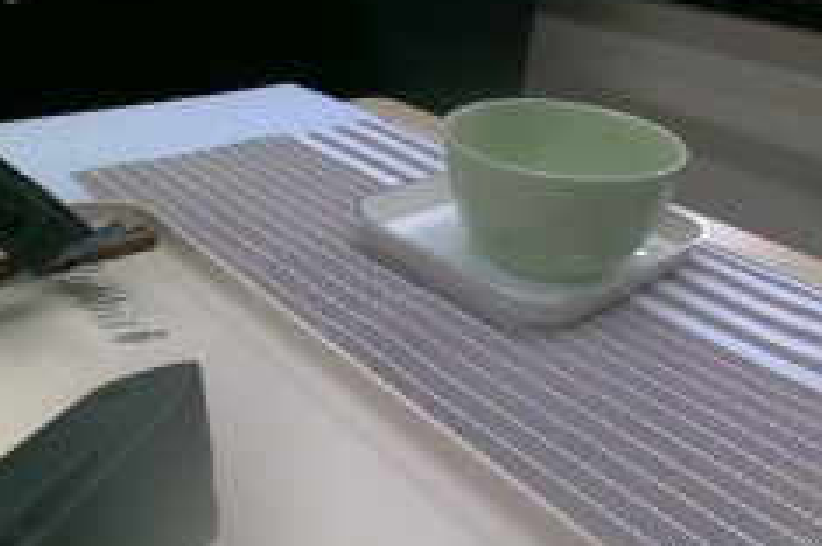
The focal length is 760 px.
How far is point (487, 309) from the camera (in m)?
0.353
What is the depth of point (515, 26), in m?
1.397
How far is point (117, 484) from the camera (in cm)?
6.6
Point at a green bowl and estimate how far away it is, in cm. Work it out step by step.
Location: (543, 201)
Edges: (452, 189), (669, 189)
Size in the image = 669 - 452 = 217 px
True size ≈ 10.0 cm
Distance from the camera = focal length * true size / size in the image = 760 * 10.0 / 217 = 35.0 cm
